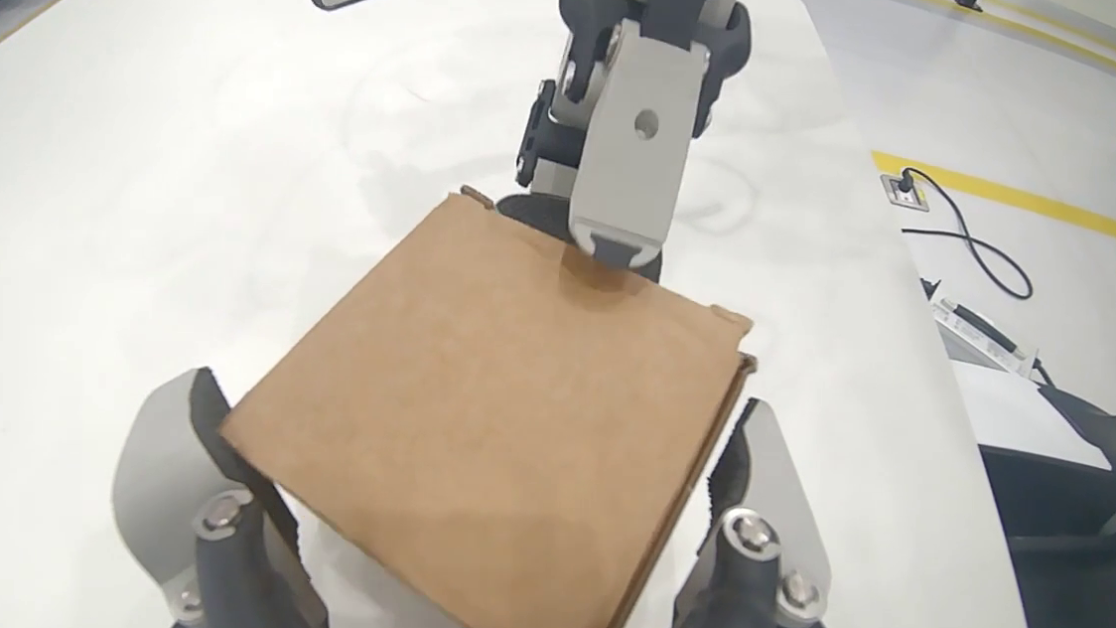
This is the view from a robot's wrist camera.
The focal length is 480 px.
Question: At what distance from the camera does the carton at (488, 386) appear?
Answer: 10 cm from the camera.

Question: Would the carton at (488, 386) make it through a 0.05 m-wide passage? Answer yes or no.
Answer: No

